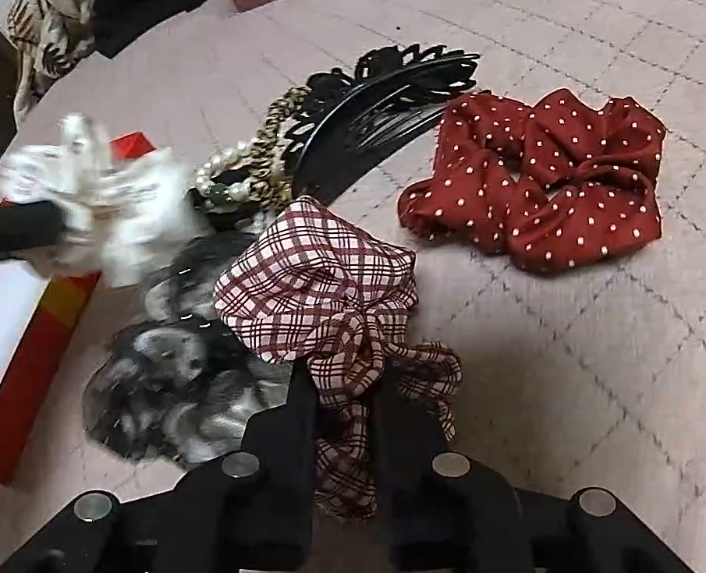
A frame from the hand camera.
Q1. At what distance from the camera does point [509, 399] appear?
A1. 139 mm.

Q2. Is it the case that point [84, 133] lies farther from the camera than point [682, 404]? (Y/N)
A2. Y.

Q3. What's the straight distance from point [229, 277] over to point [207, 337]?
A3. 29 mm.

Q4. Quick check: how far is point [682, 404] from point [84, 133]?
A4. 220 mm.

Q5. 60 mm: is point [229, 277] farther than that from the camera? (Y/N)
A5. Y.

Q6. Given point [222, 250] and point [207, 337], return the one closer to the camera.
A6. Point [207, 337].

Q7. Let me check the distance from point [509, 399] to point [222, 250].
A7. 107 mm.

